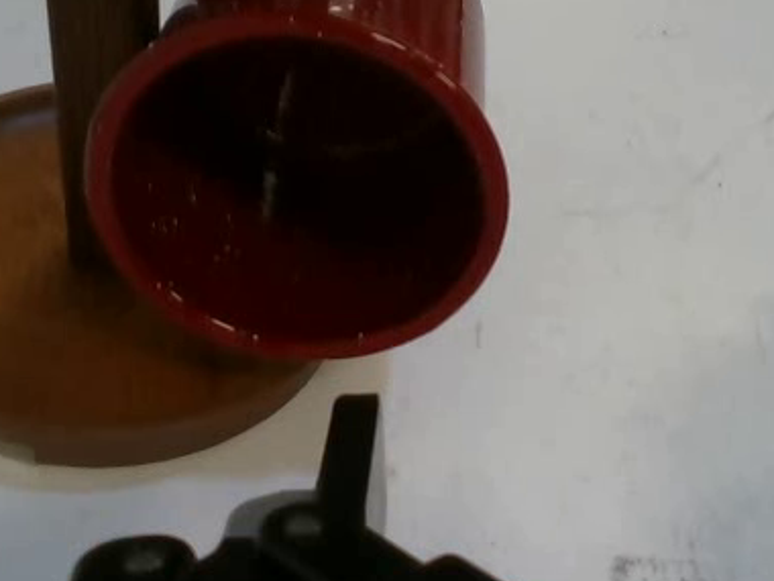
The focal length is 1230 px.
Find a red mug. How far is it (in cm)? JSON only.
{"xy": [296, 176], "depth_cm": 37.5}
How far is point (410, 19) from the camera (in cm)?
28.4
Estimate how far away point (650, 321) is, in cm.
40.0
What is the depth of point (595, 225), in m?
0.43
